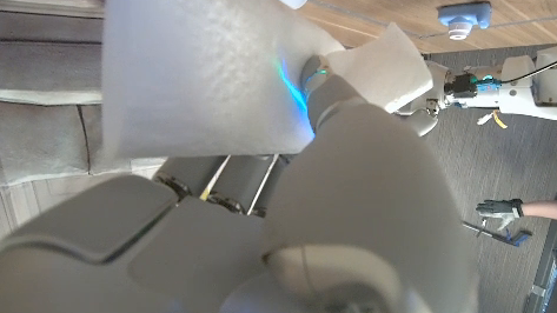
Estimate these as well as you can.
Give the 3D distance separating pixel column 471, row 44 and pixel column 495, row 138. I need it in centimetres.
133 centimetres
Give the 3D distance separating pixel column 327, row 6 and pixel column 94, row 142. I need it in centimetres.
60 centimetres
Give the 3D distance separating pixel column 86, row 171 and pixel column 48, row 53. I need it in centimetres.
24 centimetres
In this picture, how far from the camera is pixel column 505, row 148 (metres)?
1.57 metres
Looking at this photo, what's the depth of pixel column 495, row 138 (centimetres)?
161 centimetres
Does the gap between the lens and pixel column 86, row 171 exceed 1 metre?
no
